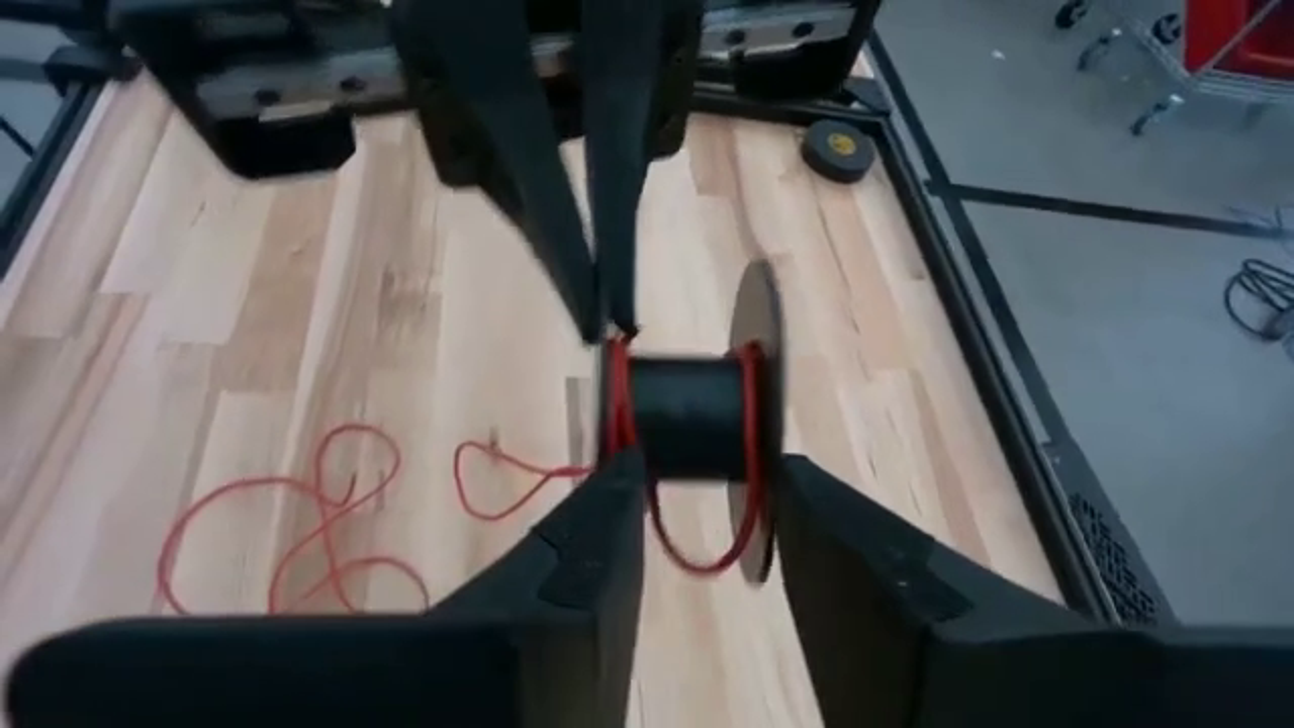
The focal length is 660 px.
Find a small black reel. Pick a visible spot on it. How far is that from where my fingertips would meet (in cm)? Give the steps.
Where the fingertips would meet: at (713, 478), depth ≈ 10.9 cm
Small black reel: at (684, 387), depth ≈ 12.6 cm
Forward = object depth − fingertip depth = 12.6 − 10.9 = 1.7 cm
Right of the fingertips ≈ -0.4 cm
Down from the fingertips ≈ -1.5 cm
Total distance = √(forward² + right² + down²) = √(1.7² + (-0.4)² + (-1.5)²) = 2.3 cm
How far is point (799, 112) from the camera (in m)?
0.704
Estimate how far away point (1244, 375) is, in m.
1.901
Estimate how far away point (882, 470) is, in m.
0.503
